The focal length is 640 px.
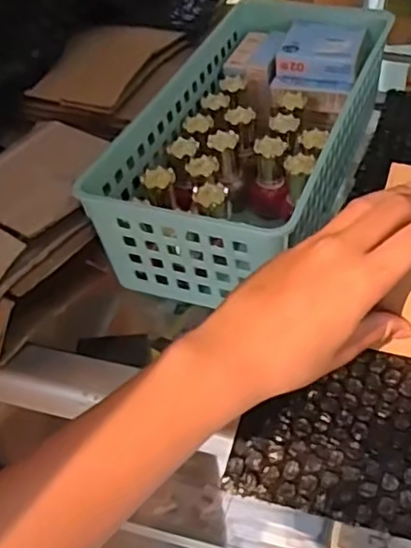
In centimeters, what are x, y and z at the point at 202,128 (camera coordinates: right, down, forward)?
(0.0, -10.4, 47.0)

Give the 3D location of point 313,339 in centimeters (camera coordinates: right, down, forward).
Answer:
(5.2, 3.1, 29.9)

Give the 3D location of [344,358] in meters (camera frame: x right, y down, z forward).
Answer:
(0.073, 0.044, 0.325)

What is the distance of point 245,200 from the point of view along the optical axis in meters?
0.479

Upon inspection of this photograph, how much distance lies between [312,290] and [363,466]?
0.108 m

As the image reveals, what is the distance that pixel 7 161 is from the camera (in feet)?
1.496

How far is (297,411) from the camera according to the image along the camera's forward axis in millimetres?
359

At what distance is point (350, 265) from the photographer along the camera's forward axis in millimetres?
298

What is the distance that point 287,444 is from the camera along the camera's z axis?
0.347 m

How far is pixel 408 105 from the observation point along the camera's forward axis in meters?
0.565

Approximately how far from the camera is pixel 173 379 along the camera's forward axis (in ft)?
0.953

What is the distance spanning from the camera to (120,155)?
1.393 ft

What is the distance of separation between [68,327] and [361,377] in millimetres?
364

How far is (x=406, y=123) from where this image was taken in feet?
1.790
